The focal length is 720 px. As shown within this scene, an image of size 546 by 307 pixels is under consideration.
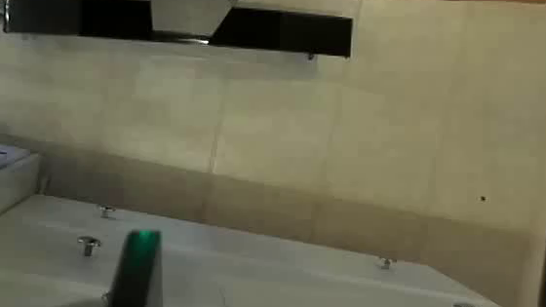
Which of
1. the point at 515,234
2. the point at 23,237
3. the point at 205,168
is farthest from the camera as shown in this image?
the point at 515,234

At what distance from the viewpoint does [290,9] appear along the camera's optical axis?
146.8cm

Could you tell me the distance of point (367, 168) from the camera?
1.523m

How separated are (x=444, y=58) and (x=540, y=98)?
234mm

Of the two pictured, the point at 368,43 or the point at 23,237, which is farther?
the point at 368,43

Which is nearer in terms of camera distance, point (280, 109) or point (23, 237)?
point (23, 237)

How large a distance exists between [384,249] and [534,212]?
1.130ft

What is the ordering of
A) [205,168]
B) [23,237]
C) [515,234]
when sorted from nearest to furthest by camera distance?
[23,237], [205,168], [515,234]

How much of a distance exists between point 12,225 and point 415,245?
90.2 centimetres

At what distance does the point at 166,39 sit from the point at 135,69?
0.130m

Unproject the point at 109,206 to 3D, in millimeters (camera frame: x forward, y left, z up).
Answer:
(1405, 327, -105)

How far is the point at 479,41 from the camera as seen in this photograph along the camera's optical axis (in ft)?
5.076

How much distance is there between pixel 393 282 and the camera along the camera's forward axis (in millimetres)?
1115

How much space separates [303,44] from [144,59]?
1.046 feet

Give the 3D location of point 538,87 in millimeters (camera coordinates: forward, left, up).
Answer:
(1579, -565, 141)

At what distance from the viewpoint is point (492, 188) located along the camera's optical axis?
1579mm

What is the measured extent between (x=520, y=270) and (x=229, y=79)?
765mm

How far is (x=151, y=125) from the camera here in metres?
1.431

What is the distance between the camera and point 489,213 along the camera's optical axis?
5.192ft

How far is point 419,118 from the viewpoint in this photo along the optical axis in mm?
1536

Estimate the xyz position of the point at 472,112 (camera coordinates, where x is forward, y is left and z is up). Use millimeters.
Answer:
(1557, -421, 86)

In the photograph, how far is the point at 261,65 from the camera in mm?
1464
